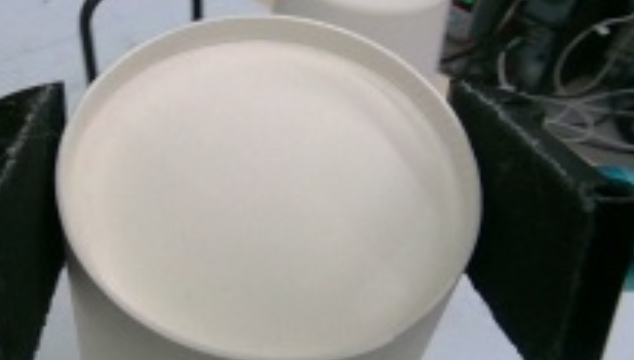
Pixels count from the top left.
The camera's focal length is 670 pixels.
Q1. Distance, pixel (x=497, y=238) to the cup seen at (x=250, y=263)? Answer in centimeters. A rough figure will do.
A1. approx 4 cm

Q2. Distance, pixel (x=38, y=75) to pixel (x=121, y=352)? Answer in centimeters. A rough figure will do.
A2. approx 43 cm

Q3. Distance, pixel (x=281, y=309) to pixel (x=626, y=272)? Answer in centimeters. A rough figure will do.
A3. approx 4 cm

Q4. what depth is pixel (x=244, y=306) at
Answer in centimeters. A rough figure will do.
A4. The camera is 8 cm from pixel (x=244, y=306).

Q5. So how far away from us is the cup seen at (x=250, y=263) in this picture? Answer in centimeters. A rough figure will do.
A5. 9 cm or so.

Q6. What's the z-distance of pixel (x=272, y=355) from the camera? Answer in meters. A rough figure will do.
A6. 0.08 m, roughly.

